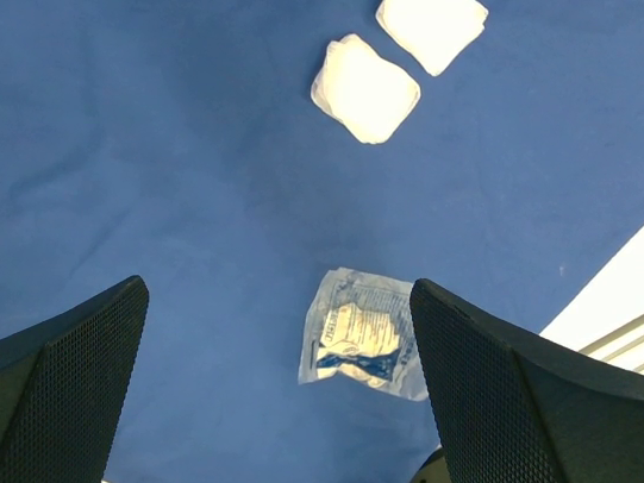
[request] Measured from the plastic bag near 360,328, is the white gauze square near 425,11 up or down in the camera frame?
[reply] Up
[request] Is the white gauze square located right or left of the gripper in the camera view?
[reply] Right
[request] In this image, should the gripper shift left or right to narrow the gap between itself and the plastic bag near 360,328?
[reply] Right
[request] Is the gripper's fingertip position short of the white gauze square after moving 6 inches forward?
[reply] Yes
